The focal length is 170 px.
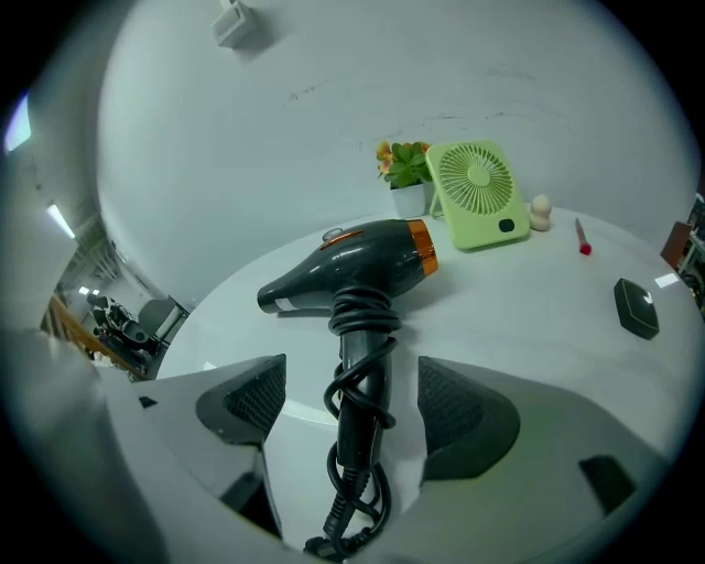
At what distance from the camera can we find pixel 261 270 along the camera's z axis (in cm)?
39.0

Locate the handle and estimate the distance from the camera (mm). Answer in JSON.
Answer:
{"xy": [362, 387], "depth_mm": 90}

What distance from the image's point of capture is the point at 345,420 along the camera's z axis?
0.273 feet

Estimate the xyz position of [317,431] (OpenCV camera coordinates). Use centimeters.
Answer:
(-3.0, 13.6, 11.6)

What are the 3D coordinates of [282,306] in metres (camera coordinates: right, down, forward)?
(-0.090, 0.036, 0.207)

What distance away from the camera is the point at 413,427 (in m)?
0.100

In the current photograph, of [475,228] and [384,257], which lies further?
[475,228]

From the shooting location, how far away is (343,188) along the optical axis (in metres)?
0.357

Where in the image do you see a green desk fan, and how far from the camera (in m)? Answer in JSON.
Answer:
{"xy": [476, 194], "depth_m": 0.186}

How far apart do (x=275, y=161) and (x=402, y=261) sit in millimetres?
401

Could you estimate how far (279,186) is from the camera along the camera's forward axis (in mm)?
378

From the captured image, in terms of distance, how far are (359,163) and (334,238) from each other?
0.254m

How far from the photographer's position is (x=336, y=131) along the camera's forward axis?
0.888 ft

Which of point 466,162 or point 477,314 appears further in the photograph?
point 466,162

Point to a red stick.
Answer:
(581, 238)

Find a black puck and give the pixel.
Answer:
(638, 306)

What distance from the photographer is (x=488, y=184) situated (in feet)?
0.585

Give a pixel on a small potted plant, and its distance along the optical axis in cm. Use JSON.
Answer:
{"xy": [408, 170], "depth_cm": 24.0}

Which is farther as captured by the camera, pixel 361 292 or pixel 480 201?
pixel 480 201

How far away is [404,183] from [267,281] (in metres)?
0.335

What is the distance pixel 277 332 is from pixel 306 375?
0.090 meters

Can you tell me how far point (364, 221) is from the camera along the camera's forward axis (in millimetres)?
376
